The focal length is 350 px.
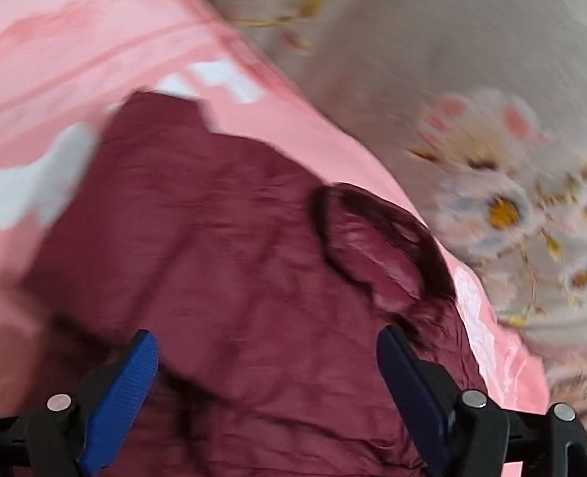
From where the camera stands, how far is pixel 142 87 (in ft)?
0.995

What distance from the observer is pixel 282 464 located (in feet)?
0.569

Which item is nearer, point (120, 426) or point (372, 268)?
point (120, 426)

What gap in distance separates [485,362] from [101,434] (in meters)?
0.664

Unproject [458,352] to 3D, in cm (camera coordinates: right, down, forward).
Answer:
(23.2, 15.7, 42.2)

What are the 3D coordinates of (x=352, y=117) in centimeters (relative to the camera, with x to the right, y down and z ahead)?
(9.3, -18.4, 50.4)

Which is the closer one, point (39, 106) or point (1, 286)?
point (1, 286)

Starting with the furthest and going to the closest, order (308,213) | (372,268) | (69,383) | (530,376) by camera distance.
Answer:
(530,376), (372,268), (308,213), (69,383)

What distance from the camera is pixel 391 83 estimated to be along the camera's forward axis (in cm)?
43.4

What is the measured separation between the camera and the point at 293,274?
0.287 metres

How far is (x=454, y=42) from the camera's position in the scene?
0.357 meters

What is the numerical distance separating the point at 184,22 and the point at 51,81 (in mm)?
218

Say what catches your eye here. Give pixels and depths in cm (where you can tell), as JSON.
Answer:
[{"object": "grey floral bedsheet", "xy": [490, 41], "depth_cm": 33.5}, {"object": "maroon puffer jacket", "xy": [244, 277]}]

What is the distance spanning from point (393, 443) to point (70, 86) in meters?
0.428

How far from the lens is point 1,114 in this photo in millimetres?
184

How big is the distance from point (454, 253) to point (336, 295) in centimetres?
43.8

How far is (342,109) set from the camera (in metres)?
0.499

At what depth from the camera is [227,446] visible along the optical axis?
160 mm
